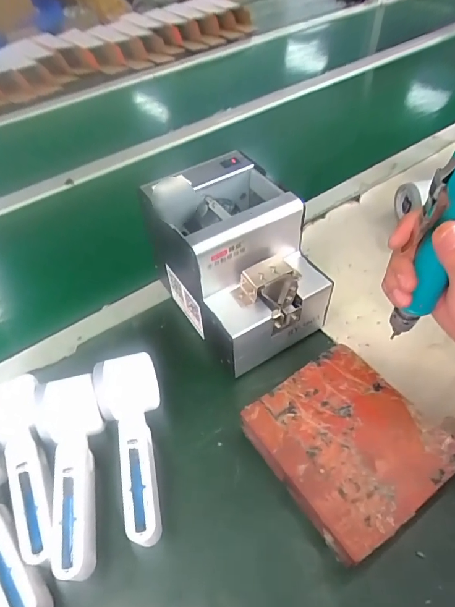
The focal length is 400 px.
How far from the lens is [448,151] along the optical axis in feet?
2.236

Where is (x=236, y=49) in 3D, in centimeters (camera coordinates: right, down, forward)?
(2.6, -72.7, 114.8)

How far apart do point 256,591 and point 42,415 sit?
23.5cm

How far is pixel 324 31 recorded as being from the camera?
1.288m

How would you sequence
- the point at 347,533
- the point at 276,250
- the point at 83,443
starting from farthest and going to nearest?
1. the point at 276,250
2. the point at 83,443
3. the point at 347,533

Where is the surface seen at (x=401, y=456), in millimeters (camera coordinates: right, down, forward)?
(142, 125, 328)

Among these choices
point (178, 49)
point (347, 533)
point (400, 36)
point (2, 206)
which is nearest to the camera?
point (347, 533)

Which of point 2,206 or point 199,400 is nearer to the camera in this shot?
point 199,400

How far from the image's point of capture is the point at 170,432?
0.390 metres

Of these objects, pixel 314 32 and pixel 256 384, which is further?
pixel 314 32

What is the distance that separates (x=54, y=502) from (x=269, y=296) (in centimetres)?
25.4

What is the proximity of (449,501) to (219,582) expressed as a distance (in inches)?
8.03

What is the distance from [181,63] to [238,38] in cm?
20.2

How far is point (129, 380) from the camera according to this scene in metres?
0.393

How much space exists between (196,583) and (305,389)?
0.180 meters

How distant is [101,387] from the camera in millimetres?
386

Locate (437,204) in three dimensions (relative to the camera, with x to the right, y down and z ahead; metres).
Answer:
(0.142, -0.067, 0.271)

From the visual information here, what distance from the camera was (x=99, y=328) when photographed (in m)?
0.491

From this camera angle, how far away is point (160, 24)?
1.098 metres

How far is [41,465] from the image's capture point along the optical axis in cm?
34.3

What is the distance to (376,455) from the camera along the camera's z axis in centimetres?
33.0

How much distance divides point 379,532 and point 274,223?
270 millimetres

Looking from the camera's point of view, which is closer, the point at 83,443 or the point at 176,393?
the point at 83,443
